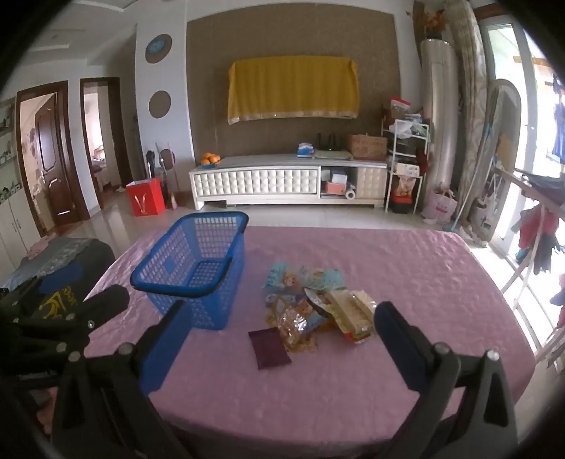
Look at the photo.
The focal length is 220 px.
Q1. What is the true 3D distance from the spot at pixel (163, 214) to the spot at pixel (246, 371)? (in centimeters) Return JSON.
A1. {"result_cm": 200.7}

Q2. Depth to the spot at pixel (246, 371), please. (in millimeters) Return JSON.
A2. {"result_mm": 294}

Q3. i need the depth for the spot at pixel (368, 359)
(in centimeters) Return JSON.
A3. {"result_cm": 29.7}

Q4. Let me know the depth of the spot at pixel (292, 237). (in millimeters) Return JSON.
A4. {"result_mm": 628}

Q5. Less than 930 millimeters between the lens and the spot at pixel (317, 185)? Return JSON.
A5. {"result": false}

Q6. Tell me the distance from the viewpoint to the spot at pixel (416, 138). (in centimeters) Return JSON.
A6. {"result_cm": 138.2}

